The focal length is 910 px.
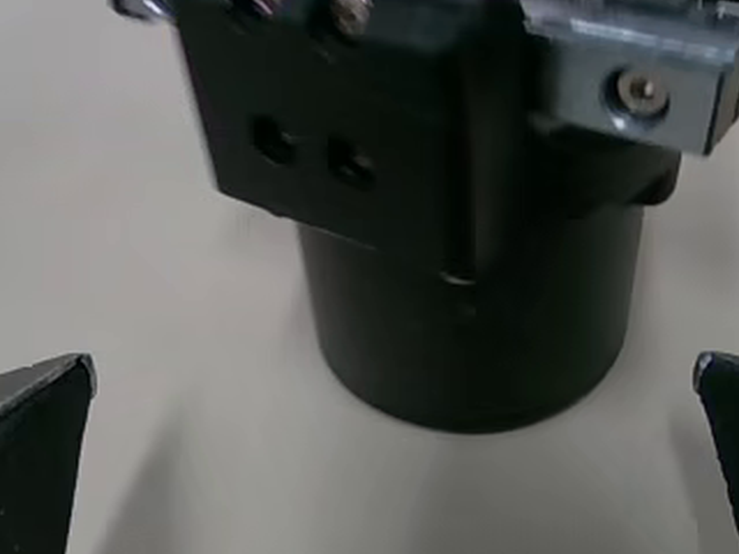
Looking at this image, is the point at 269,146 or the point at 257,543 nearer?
the point at 269,146

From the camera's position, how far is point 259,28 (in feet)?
0.265

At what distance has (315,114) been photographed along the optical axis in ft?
0.271

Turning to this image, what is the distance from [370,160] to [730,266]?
0.254ft

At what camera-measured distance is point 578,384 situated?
12.3 centimetres

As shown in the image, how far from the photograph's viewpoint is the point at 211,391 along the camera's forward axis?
5.25 inches

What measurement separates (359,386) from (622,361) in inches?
1.46

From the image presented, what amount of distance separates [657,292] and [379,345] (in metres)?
0.046

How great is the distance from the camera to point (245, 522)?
0.378 ft

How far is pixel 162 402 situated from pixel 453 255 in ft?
0.206

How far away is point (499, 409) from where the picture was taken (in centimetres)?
12.0

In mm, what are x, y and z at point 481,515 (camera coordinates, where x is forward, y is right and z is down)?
(112, 14, 29)

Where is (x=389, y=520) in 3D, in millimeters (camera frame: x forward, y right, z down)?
(113, 2, 30)

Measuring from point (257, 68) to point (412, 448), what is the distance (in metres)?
0.058

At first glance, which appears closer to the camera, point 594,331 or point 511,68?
point 511,68

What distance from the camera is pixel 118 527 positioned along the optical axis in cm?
11.6

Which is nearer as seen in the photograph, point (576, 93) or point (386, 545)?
point (576, 93)

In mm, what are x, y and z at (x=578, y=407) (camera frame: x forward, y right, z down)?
(124, 28, 18)

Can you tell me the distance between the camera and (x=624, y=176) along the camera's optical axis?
3.52 inches

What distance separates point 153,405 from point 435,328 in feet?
0.154

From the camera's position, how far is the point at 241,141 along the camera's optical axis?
9.2cm
